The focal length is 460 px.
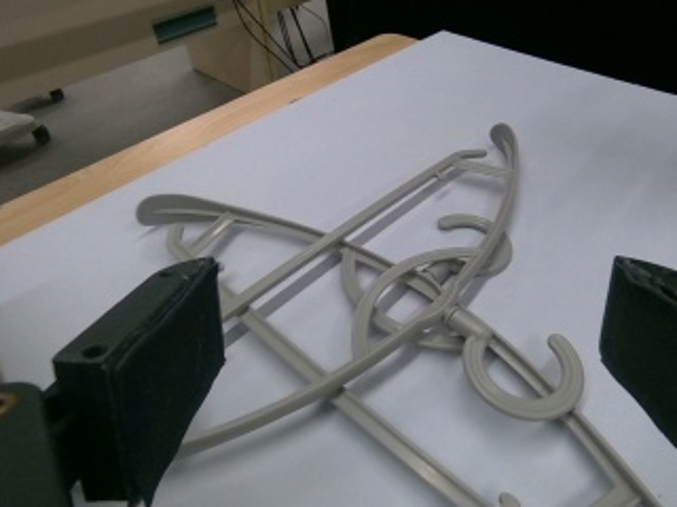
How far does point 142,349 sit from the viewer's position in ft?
0.23

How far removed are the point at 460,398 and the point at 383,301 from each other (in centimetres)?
8.2

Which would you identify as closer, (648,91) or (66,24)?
(648,91)

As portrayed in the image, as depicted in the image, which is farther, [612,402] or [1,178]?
[1,178]

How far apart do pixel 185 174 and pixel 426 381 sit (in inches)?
11.49

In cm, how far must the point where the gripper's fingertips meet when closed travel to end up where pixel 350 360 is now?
15.7

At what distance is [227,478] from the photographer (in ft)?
0.77

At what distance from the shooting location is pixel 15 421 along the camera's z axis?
0.193 feet

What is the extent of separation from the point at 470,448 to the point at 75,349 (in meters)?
0.22

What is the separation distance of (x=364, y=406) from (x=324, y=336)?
0.06 meters

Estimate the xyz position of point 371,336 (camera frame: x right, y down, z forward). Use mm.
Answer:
(21, 52, 288)

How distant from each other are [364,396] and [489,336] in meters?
0.08

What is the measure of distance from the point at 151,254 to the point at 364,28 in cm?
132.6

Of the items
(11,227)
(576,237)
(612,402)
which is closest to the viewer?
(612,402)

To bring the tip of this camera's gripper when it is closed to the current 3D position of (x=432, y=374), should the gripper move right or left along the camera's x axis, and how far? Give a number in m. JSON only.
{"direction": "right", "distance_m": 0.039}

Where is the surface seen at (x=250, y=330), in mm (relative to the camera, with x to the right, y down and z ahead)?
(-54, 48, 288)

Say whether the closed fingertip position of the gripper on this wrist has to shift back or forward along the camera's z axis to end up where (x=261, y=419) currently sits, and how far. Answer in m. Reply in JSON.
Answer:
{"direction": "forward", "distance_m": 0.130}

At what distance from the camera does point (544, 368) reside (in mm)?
263

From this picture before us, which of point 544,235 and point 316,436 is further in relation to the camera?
point 544,235

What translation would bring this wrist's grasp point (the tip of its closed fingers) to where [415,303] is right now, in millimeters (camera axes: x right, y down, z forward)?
(36, 26, 191)

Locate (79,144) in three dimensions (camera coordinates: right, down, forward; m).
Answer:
(-0.919, -0.388, 1.679)

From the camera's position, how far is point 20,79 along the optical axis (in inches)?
48.50

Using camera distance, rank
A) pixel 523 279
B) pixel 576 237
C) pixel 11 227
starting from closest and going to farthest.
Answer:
pixel 523 279, pixel 576 237, pixel 11 227

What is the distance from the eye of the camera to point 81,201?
439mm

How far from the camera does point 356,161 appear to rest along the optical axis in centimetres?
42.6

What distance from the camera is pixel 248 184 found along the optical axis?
410 millimetres

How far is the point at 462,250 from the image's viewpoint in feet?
1.03
